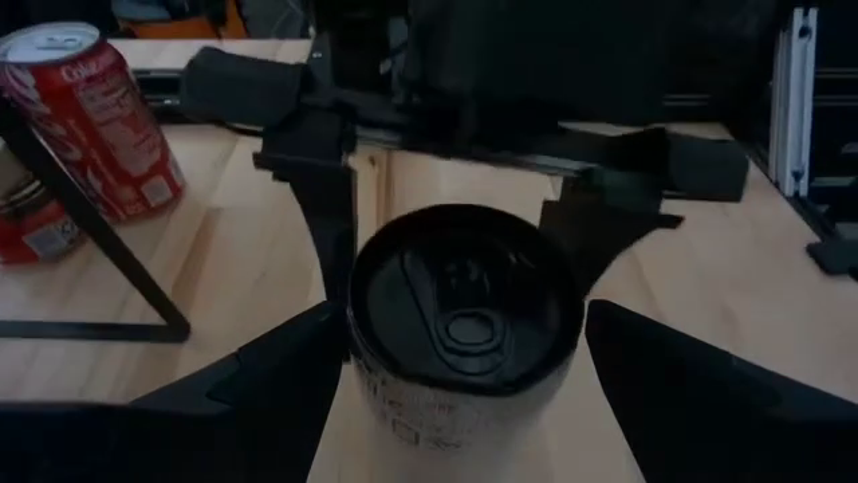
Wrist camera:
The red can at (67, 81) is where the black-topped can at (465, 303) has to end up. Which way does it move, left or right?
left

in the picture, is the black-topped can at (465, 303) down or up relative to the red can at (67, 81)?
down

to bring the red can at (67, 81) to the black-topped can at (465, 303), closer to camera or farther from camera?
closer

